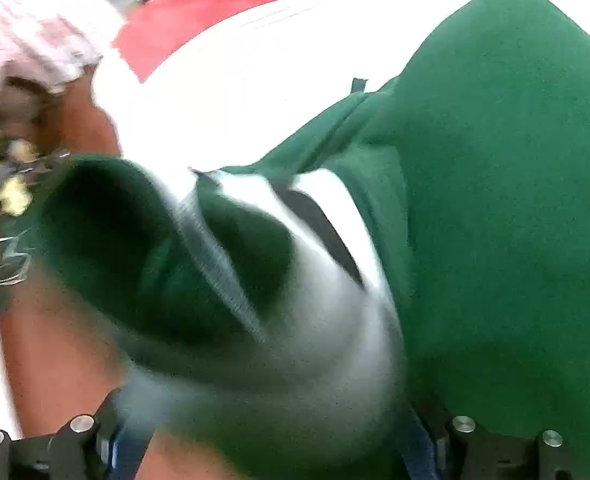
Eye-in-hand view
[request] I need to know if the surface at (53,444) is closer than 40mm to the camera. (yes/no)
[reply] No
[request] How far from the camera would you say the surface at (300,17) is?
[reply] Approx. 202mm
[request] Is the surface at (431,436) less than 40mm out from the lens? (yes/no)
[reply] No
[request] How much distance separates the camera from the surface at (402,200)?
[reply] Approx. 129mm
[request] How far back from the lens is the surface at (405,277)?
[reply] Approx. 122mm
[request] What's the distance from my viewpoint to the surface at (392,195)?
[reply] Approx. 129mm
